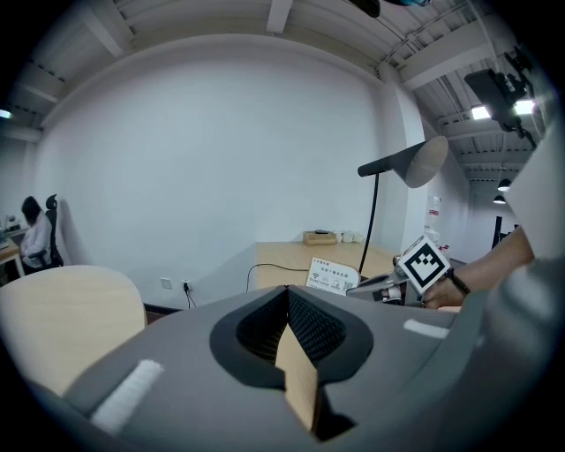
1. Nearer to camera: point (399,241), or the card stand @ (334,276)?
the card stand @ (334,276)
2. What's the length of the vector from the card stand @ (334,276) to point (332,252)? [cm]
59.2 centimeters
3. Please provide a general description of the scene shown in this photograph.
The photograph shows an indoor office space with white walls and exposed ceiling beams, viewed through a wide-angle lens above a gripper. A wooden table holds several items, and a person's arm is visible on the right near a black-and-white square marker. Another person with dark hair is seated in the background on the left.
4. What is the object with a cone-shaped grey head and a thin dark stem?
A lamp.
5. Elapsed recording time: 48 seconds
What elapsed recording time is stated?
48 seconds.
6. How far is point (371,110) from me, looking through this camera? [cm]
103.0 centimeters
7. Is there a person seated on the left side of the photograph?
Yes, there is.
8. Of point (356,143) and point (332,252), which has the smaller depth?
point (332,252)
